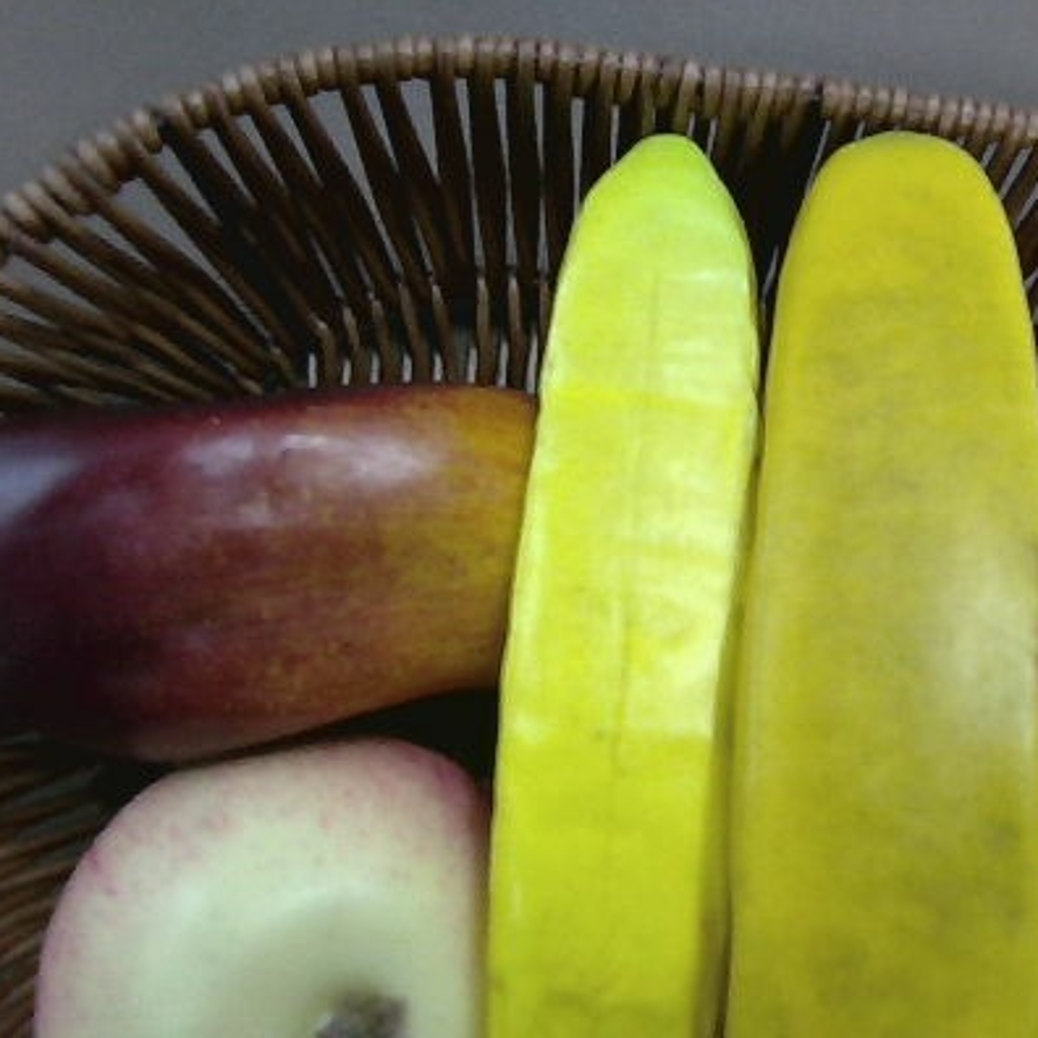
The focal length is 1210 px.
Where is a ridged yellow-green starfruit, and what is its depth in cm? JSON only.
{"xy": [622, 651], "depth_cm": 15.4}
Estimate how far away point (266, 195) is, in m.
0.21
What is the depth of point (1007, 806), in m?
0.13
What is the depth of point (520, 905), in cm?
15.1
